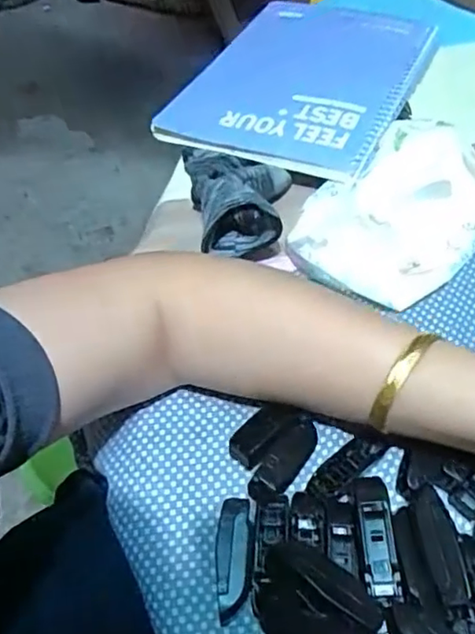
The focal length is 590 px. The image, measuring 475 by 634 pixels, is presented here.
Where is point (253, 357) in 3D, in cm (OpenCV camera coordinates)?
(0.8, 2.1, 30.7)

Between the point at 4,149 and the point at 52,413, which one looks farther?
the point at 4,149

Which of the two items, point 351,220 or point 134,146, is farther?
point 134,146

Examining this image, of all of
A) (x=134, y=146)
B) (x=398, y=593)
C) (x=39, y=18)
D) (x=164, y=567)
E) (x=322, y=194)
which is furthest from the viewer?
(x=39, y=18)

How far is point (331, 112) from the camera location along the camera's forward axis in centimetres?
46.6

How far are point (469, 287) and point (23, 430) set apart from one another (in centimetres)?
30.1

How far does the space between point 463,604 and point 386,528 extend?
0.044m

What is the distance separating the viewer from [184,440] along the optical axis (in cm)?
33.4

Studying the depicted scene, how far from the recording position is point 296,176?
1.472 feet

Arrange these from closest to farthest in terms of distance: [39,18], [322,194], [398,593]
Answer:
[398,593]
[322,194]
[39,18]

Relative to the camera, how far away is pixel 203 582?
286 millimetres

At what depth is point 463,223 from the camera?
40.7 cm

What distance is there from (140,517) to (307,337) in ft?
0.428

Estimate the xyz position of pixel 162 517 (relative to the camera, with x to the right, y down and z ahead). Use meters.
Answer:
(-0.040, 0.106, 0.307)

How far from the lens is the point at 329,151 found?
0.441m

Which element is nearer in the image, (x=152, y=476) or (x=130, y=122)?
(x=152, y=476)

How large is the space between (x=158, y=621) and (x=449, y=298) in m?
0.265

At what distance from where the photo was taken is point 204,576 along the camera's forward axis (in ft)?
0.943

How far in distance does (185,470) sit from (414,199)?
23.3 cm

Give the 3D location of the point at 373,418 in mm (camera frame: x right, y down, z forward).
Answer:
(65, 49, 280)

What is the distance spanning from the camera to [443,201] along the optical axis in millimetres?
401

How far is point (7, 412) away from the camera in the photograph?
0.246 metres

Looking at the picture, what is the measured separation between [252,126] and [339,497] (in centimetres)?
29.9
